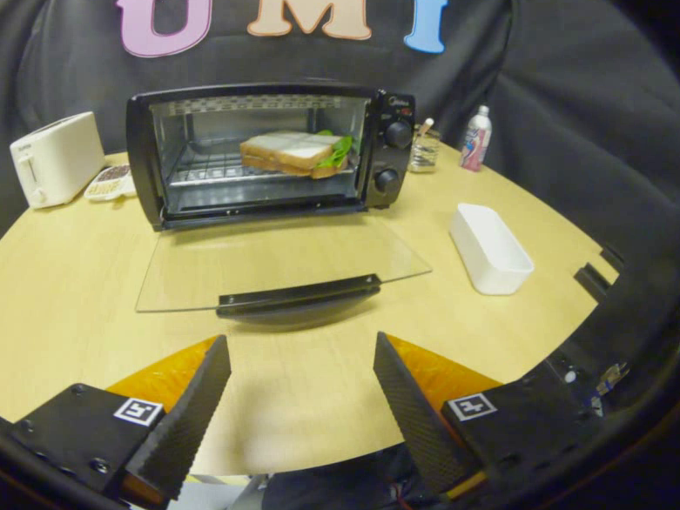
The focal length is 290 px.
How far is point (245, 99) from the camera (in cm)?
28.0
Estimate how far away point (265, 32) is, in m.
0.574
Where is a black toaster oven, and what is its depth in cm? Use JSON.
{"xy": [197, 184], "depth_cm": 37.8}
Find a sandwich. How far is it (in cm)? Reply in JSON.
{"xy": [301, 154], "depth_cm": 33.1}
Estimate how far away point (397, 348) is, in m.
0.121
